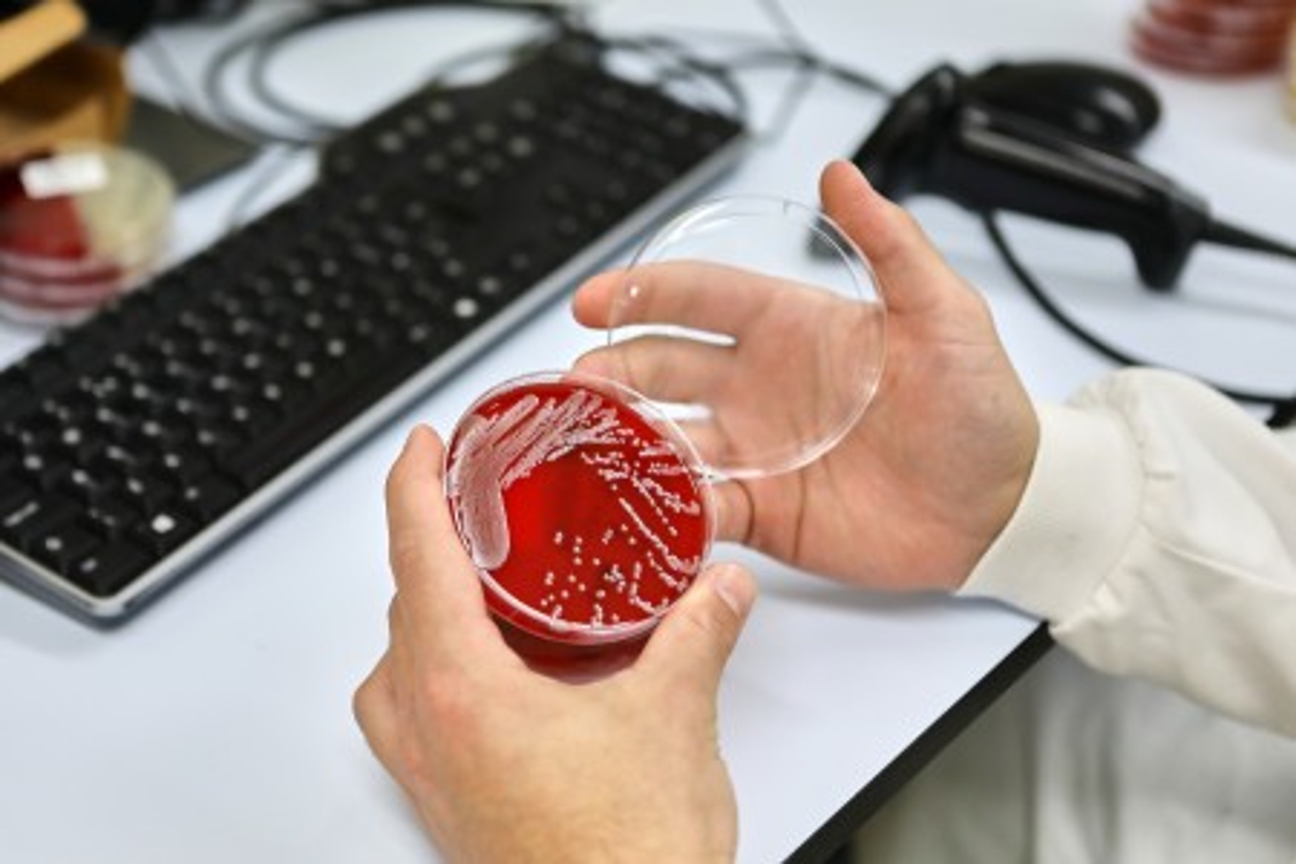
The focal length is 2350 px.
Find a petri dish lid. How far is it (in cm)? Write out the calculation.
Pixel: (750, 332)
Opposite edges: (675, 220), (828, 447)
Size in pixels = √((828 − 675)² + (447 − 220)²) = 274 px
Physical size ≈ 8.9 cm
Depth = focal length × physical size ÷ size in pixels = 2350 × 8.9 ÷ 274 = 76.3 cm
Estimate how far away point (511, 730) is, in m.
0.63
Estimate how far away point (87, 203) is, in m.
0.85
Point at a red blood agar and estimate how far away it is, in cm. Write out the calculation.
Pixel: (577, 514)
Opposite edges: (516, 381), (635, 649)
Size in pixels = √((635 − 516)² + (649 − 381)²) = 293 px
Physical size ≈ 8.7 cm
Depth = focal length × physical size ÷ size in pixels = 2350 × 8.7 ÷ 293 = 69.8 cm
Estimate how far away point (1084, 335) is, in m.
0.83
